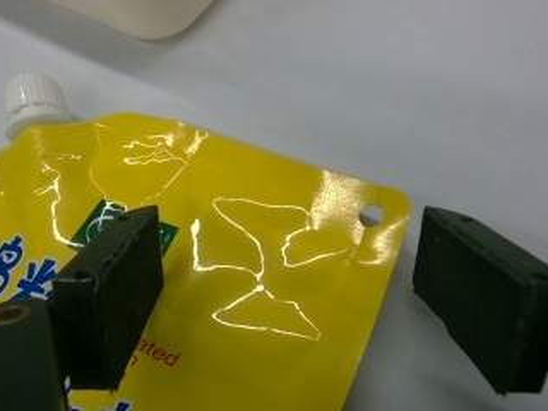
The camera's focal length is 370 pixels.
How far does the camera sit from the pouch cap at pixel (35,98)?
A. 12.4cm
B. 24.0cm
A
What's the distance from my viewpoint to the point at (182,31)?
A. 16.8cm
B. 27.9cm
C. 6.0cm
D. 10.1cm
A
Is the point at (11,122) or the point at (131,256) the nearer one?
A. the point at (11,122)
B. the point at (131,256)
B
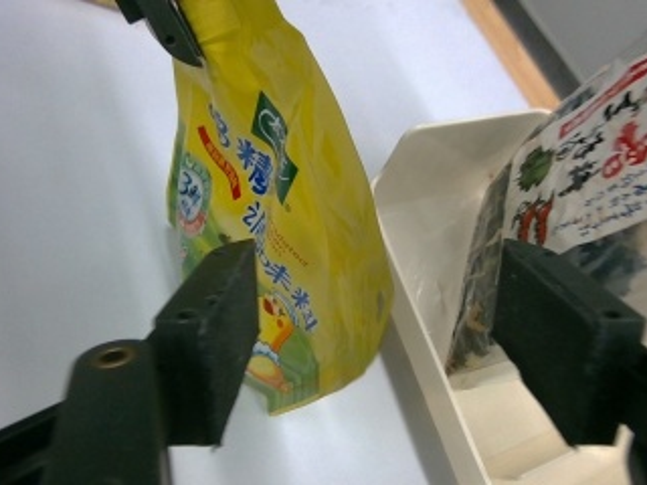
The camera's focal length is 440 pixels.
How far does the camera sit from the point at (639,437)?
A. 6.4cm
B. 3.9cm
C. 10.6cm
A
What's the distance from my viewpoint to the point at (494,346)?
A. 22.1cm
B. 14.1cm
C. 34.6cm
A
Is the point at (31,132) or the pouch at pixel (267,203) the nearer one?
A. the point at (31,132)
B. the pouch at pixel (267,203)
B
